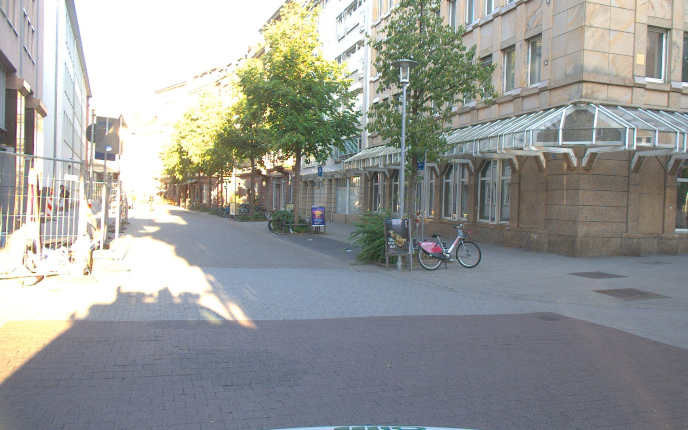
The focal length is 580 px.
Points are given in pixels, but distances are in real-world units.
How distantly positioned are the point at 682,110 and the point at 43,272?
17909 millimetres

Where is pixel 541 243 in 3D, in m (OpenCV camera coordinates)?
(6.04, 0.96, 18.15)

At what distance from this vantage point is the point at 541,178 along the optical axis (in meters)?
18.4

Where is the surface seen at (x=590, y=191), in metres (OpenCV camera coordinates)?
(7.06, -0.55, 16.97)

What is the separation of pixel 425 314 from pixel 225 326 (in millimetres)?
2912

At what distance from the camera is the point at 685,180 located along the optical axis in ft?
61.3

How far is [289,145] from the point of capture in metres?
26.8

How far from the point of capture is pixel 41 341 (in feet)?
19.3

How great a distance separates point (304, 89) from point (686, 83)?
1667cm

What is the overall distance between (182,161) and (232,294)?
61.1m

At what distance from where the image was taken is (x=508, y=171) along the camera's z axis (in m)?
21.1

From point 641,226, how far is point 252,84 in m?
18.0

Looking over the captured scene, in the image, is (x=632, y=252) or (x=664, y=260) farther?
(x=632, y=252)

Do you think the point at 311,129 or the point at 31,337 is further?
the point at 311,129

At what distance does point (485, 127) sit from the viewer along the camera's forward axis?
67.0 ft

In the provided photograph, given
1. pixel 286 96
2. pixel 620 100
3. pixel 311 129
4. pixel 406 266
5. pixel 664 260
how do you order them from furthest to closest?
1. pixel 286 96
2. pixel 311 129
3. pixel 620 100
4. pixel 664 260
5. pixel 406 266

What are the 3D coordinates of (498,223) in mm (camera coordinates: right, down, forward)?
(5377, 418, 20915)

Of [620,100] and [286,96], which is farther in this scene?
[286,96]

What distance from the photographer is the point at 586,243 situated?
1702cm

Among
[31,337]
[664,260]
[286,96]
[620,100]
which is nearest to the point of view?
[31,337]

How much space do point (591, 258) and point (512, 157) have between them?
183 inches

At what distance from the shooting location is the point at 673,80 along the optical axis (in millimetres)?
17930

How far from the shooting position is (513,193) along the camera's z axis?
787 inches
